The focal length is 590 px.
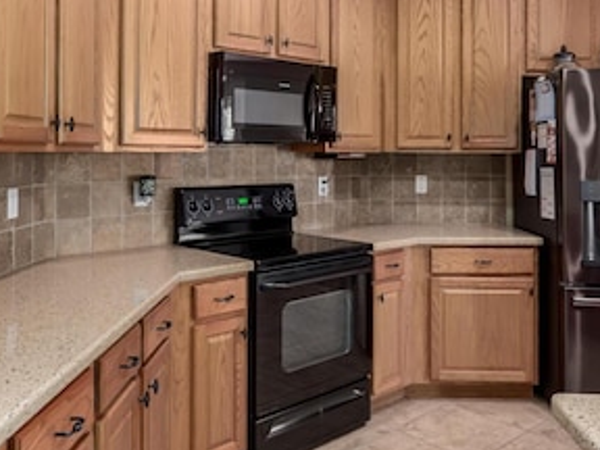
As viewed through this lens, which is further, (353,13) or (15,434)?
(353,13)

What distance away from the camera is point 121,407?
167 centimetres

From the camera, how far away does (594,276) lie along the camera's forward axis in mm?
2847

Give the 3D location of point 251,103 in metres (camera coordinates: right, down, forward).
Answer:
(-0.22, -0.55, 2.60)

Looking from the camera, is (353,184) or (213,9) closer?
(213,9)

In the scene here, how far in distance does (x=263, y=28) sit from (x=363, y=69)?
0.71 meters

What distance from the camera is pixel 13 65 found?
1.50 metres

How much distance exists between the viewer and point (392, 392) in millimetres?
3195

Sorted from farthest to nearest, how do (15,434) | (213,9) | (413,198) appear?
(413,198) → (213,9) → (15,434)

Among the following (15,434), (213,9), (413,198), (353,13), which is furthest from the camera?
(413,198)

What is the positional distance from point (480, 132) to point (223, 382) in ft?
6.37

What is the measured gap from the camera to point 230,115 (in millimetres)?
2523

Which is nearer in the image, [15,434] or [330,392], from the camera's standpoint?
[15,434]

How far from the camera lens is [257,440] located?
2.48m

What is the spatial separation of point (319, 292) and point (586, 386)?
1.39 metres

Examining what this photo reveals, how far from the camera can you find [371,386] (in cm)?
297

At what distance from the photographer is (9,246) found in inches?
82.3

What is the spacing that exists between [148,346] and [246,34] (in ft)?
4.77

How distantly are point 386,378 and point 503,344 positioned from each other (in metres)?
0.65

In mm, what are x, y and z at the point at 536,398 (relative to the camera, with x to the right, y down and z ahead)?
(1255, 900, 3267)

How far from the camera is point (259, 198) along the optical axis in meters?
3.02

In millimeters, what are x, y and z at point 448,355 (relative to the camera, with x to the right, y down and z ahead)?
(784, 664, 3209)

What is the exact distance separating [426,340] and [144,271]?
168 cm
